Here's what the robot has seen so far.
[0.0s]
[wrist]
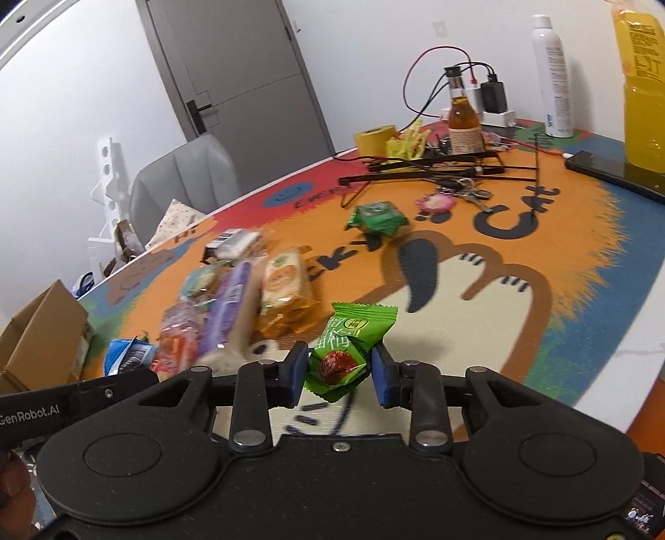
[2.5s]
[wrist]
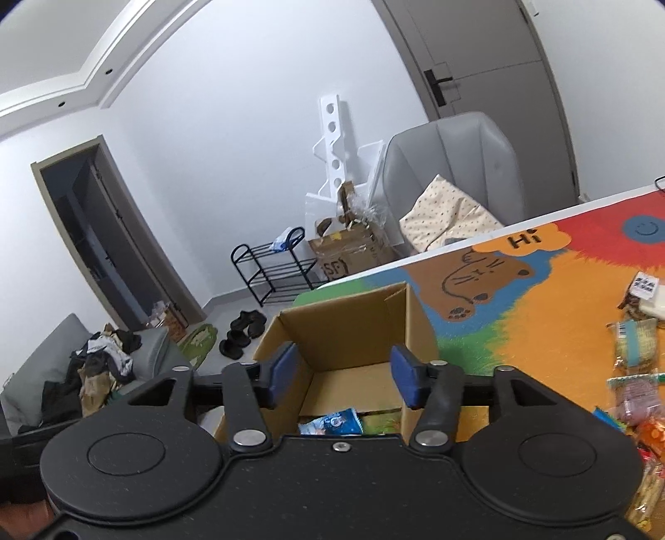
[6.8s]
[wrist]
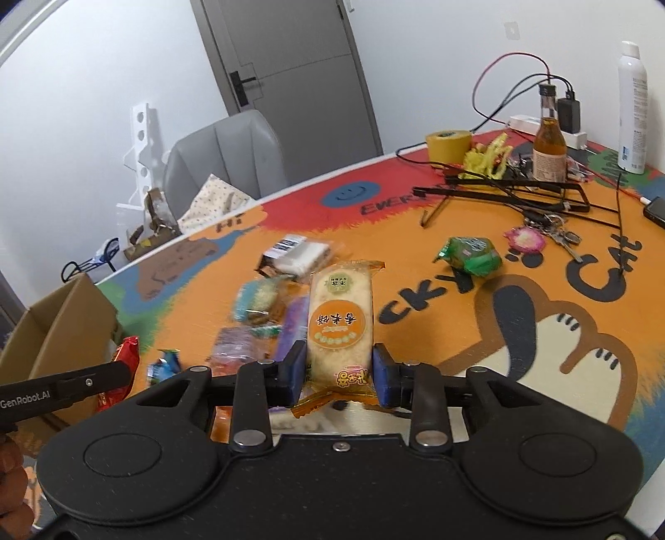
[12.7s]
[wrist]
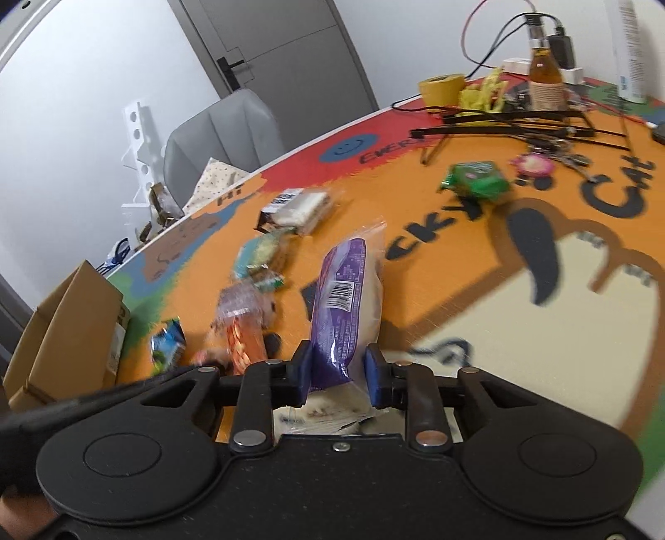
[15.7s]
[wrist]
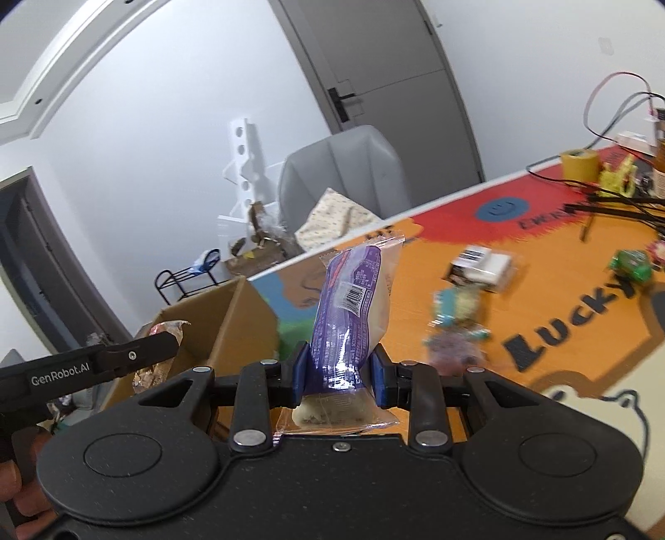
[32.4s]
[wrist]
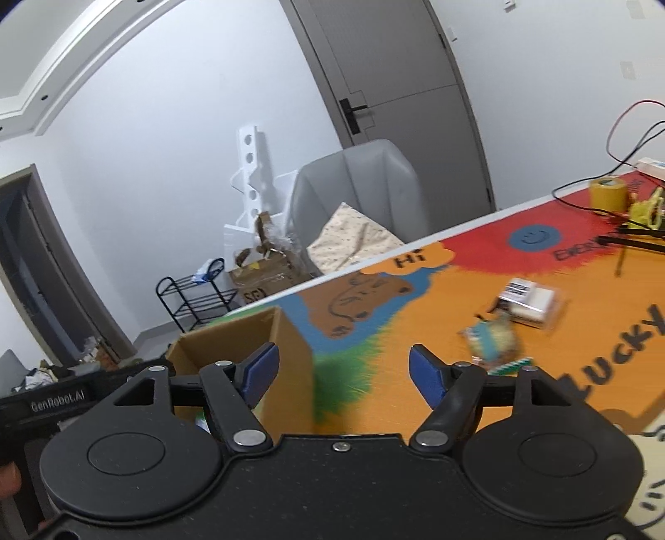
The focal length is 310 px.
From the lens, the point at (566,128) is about 85.6 cm away.
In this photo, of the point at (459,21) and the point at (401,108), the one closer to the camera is the point at (459,21).
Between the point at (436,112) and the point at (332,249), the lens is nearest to the point at (332,249).
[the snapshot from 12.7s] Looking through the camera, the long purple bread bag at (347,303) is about 14.5 cm away.
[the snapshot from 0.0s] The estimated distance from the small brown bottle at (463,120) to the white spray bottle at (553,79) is 22.1 cm.
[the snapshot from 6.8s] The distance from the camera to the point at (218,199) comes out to 100.7 cm.
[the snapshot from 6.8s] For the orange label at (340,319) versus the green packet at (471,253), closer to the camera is the orange label.
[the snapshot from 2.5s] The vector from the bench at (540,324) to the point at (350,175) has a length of 171.5 cm.
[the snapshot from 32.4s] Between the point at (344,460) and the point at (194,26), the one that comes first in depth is the point at (344,460).
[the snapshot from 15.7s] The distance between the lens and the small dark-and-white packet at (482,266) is 32.2 cm.
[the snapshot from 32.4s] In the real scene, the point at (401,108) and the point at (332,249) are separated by 119.6 cm, point to point.
